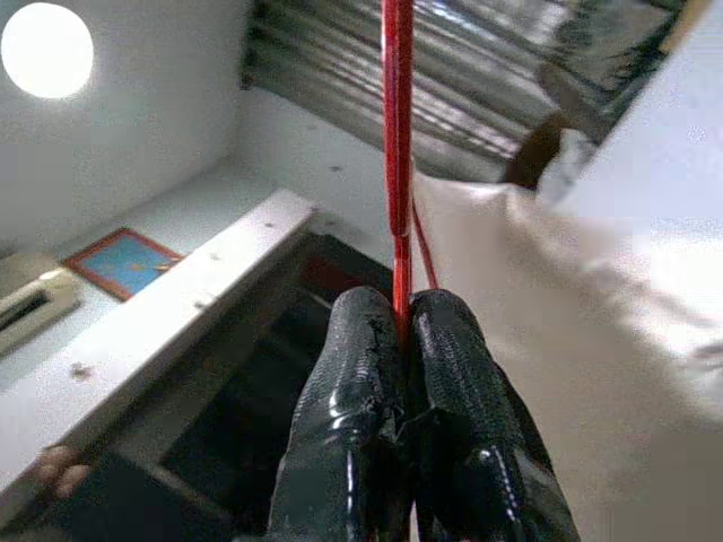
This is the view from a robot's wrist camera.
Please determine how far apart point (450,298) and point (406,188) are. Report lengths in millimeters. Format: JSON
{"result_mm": 22}
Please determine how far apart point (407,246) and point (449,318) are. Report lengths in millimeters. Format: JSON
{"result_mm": 18}
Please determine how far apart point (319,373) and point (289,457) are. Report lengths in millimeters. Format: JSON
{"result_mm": 13}
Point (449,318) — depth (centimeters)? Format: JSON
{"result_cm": 7.7}
